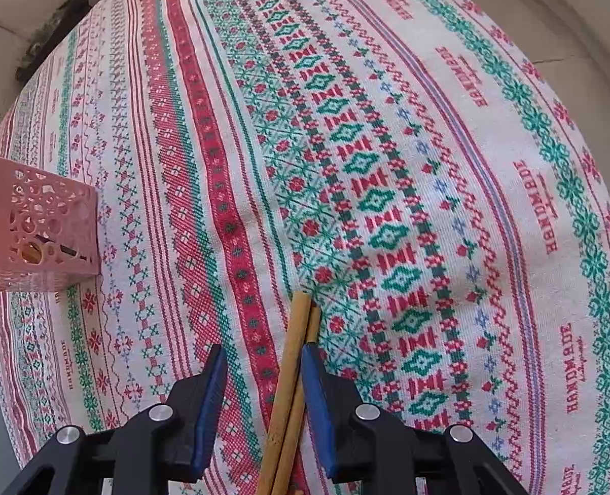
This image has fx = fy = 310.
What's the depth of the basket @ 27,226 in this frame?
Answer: ~12.6 centimetres
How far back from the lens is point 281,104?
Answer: ~15.1 centimetres
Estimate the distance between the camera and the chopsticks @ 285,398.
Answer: ~12.1 centimetres
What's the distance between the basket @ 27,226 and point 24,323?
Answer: ~16.6 centimetres
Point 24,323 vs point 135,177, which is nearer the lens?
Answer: point 135,177
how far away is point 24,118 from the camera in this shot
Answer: ~26.2 centimetres
